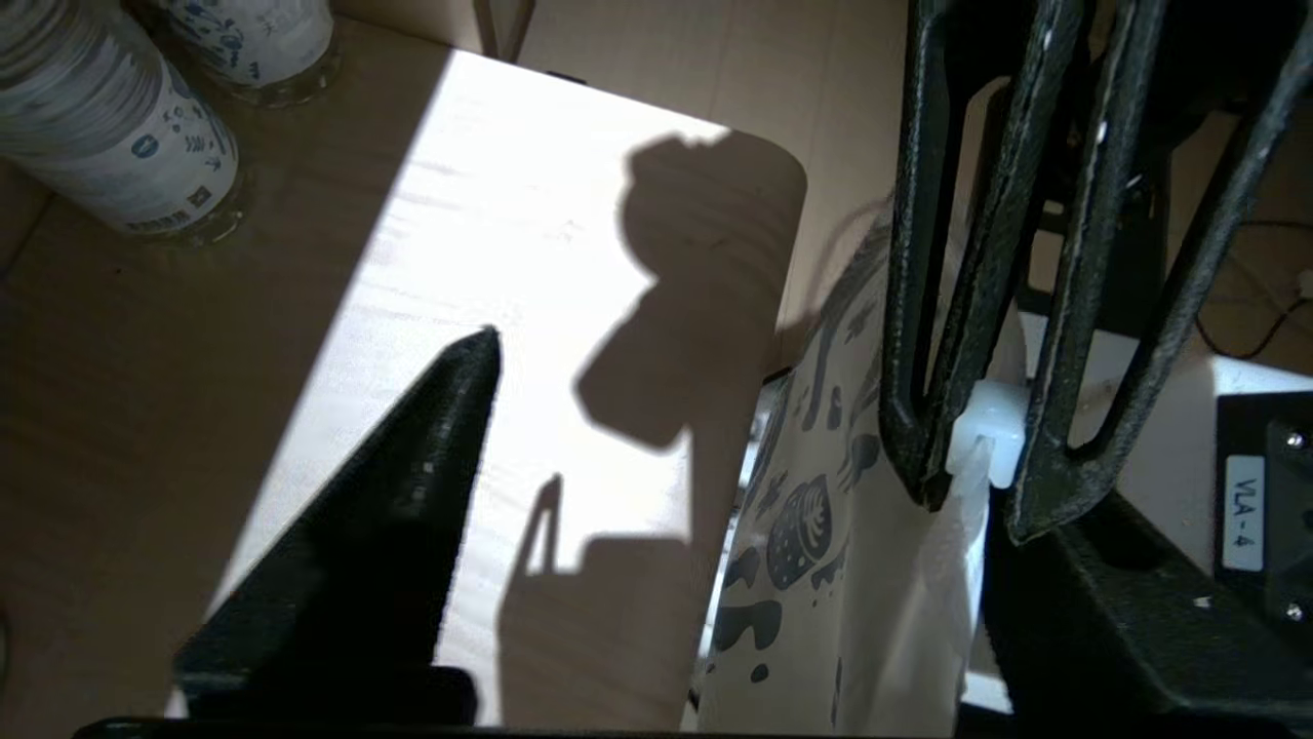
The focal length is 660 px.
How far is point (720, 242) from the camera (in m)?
0.339
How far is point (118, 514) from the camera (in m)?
0.276
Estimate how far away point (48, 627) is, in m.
0.260
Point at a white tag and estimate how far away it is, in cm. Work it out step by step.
Location: (1243, 514)
Endpoints: (1242, 570), (1245, 454)
Size in the image = sqrt((1245 - 1242)^2 + (570 - 454)^2) = 116 px
Real size ≈ 4.0 cm
Depth = focal length * real size / size in the image = 660 * 4.0 / 116 = 22.8 cm
